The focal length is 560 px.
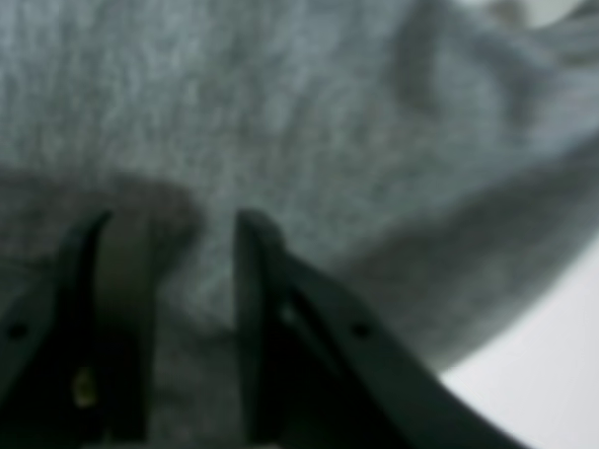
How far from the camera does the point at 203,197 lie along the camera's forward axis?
0.122 metres

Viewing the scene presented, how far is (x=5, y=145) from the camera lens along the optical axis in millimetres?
111

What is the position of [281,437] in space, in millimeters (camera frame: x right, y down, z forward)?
(-3, 38, 97)

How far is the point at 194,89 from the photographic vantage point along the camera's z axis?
0.404 feet

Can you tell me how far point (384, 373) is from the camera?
74mm

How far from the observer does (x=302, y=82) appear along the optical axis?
13.2 centimetres

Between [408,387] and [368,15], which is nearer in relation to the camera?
[408,387]

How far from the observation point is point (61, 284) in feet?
0.284

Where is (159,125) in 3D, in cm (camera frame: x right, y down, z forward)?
(-3.1, -2.2, 12.0)

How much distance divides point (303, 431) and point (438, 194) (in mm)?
69

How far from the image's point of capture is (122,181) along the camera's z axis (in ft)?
0.386

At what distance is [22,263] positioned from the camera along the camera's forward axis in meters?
0.111

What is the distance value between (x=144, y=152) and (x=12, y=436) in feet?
0.228

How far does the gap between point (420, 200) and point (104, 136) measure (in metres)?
0.072

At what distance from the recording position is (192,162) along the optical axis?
12.2 centimetres

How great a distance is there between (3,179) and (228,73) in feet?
0.179

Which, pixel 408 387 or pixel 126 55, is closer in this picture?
pixel 408 387

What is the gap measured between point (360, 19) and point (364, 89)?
20 mm

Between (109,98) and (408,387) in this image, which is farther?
(109,98)

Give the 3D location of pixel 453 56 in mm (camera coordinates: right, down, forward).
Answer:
(36, -41, 151)

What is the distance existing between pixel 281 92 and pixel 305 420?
0.074 meters
